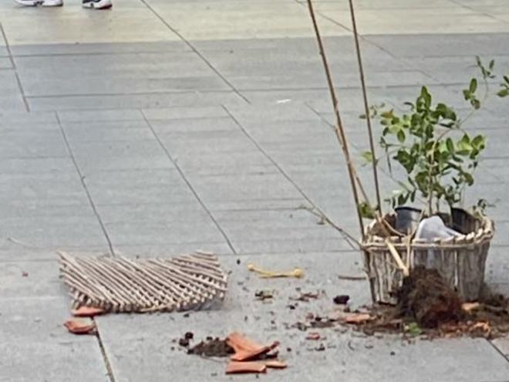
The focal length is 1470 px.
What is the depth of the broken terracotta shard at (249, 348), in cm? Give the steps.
Opposite edges: (226, 337), (275, 348)
True span ≈ 19.5 cm
Span in pixels = √((275 − 226)² + (348 − 337)²) = 50 px
Depth = focal length × true span / span in pixels = 1470 × 19.5 / 50 = 573.3 cm
